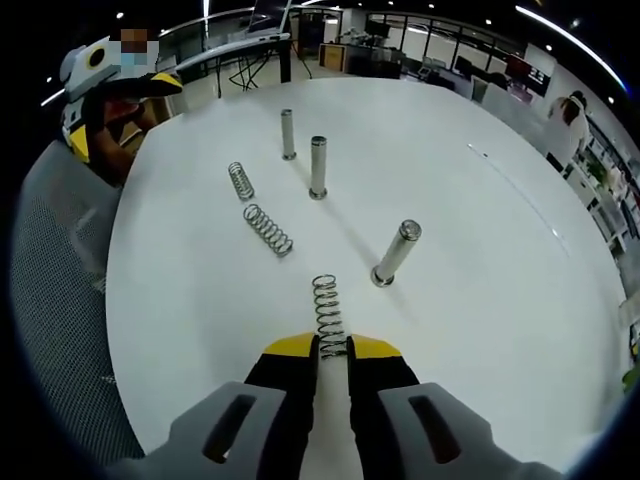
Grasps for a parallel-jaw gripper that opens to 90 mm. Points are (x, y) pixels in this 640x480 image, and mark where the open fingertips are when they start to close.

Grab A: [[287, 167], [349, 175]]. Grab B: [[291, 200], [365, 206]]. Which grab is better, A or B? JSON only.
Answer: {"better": "A", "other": "misses"}

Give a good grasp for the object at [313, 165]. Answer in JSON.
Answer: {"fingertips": [[298, 172], [336, 167]]}

